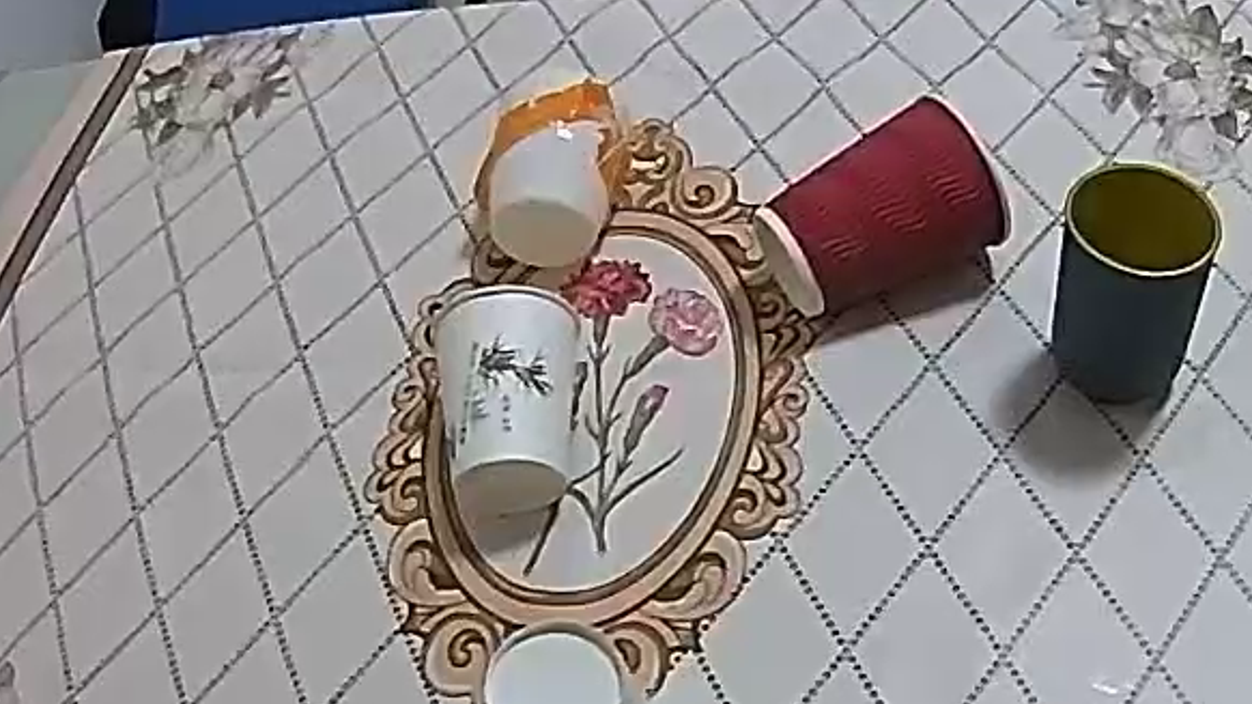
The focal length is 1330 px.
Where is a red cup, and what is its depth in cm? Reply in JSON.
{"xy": [904, 199], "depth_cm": 65.8}
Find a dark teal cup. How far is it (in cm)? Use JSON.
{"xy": [1143, 229], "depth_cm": 61.7}
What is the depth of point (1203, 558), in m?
0.617
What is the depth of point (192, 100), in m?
0.850
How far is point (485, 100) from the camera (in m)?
0.821
